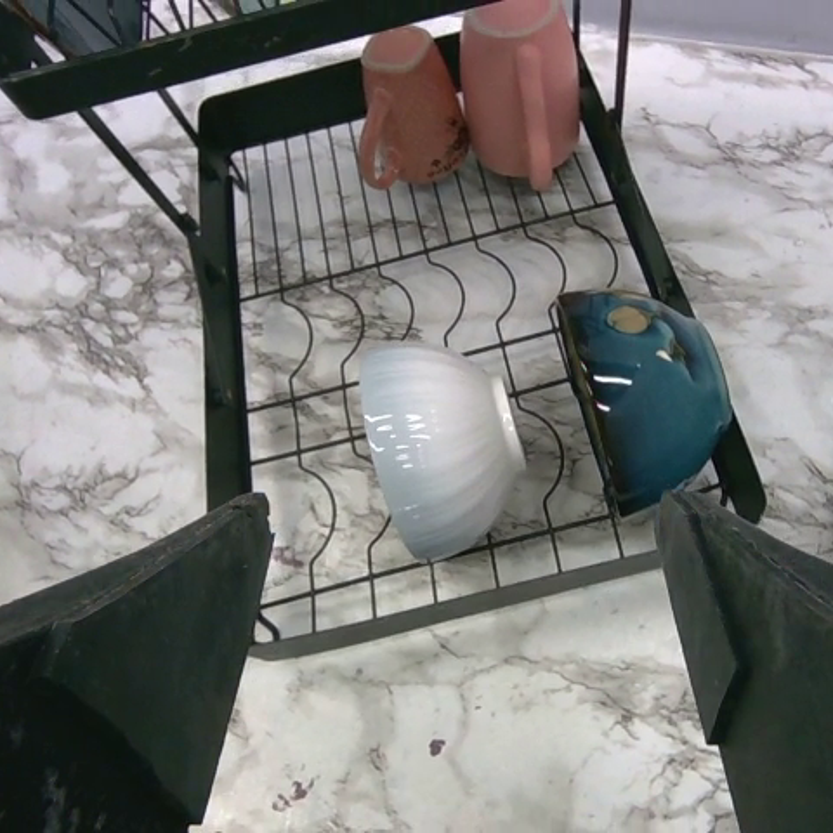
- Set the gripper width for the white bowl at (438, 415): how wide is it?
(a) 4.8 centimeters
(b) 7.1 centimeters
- (b) 7.1 centimeters
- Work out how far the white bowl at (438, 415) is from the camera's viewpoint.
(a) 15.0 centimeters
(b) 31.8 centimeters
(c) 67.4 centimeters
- (b) 31.8 centimeters
